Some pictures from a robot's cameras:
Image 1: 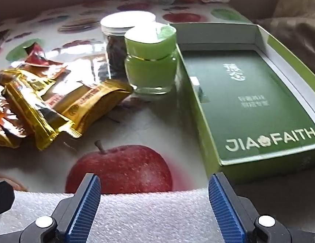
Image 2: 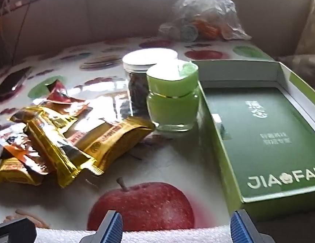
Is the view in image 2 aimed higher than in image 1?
yes
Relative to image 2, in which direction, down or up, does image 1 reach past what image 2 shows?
down
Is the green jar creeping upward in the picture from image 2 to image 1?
yes
